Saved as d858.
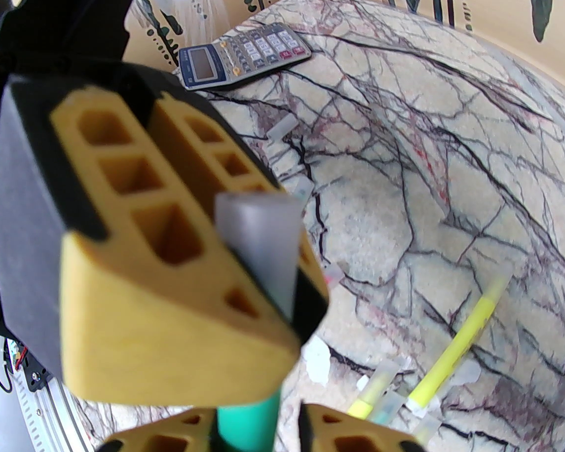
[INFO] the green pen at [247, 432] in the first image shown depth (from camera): 65 millimeters
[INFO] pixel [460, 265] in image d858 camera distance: 237 millimeters
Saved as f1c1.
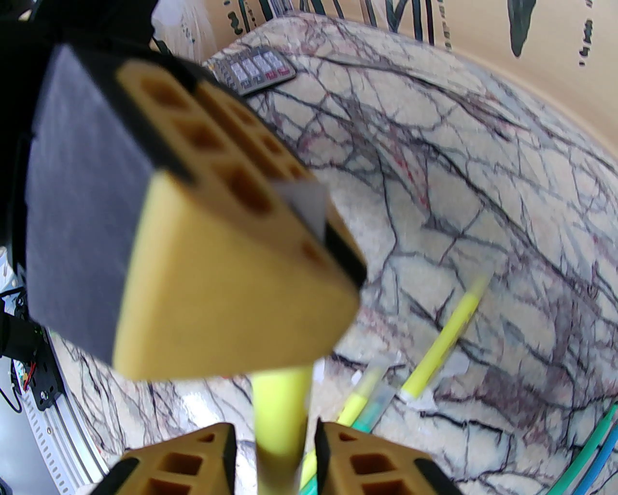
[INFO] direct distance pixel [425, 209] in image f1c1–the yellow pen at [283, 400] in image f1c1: 256 millimeters
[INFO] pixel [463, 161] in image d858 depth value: 276 millimeters
